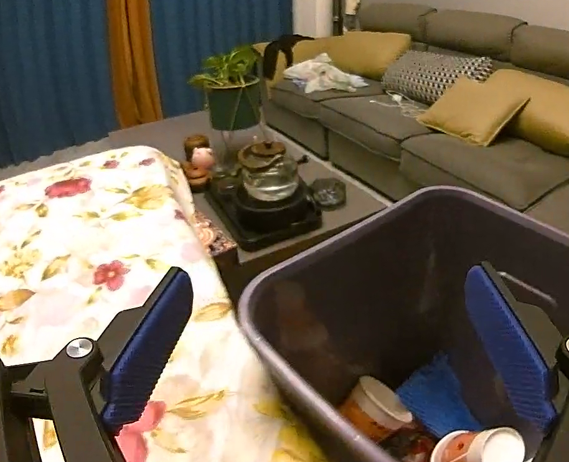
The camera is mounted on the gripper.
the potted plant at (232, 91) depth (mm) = 1112
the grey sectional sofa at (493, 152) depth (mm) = 1252
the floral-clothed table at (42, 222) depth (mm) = 398
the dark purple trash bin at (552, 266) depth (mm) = 246
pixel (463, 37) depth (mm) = 1753
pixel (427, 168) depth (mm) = 1351
